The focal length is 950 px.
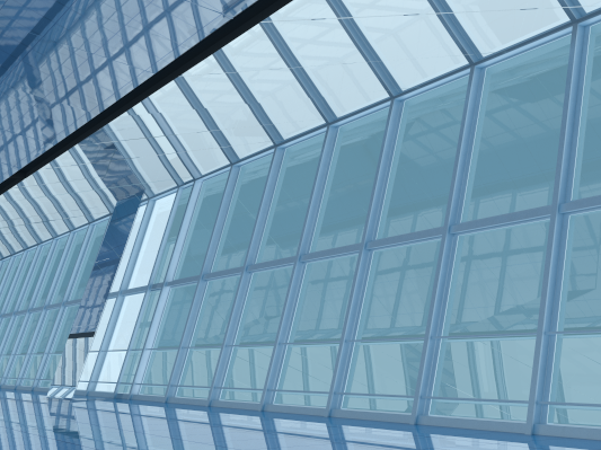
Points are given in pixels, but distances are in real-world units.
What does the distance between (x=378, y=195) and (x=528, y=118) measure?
118ft

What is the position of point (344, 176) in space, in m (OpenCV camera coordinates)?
(1.92, -2.16, 42.56)

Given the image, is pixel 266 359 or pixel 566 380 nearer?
pixel 266 359

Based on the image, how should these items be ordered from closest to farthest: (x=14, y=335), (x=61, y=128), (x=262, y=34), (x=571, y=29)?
(x=262, y=34)
(x=571, y=29)
(x=61, y=128)
(x=14, y=335)

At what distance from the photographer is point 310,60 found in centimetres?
1057

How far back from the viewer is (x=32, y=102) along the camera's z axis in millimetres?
11685

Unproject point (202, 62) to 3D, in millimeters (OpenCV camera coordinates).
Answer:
(-1004, -1631, 9648)

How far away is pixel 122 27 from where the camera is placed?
29.2 ft

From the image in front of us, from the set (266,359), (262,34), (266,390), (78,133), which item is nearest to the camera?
(262,34)

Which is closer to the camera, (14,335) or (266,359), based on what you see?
(266,359)

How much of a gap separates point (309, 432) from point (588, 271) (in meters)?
39.4

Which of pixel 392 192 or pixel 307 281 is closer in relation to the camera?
pixel 307 281

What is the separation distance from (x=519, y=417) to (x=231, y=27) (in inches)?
1503

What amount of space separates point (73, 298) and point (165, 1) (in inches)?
1614

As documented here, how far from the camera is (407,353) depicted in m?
41.1

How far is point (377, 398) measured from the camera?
3996 centimetres

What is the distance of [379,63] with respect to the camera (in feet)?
38.0

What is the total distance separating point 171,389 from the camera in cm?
1893

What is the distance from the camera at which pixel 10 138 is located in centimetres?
1352

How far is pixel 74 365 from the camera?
21.3m

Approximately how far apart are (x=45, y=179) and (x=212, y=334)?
22134mm

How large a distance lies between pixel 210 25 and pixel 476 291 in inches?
1454

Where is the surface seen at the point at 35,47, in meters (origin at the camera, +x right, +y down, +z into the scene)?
(-2.75, -1.81, 9.80)
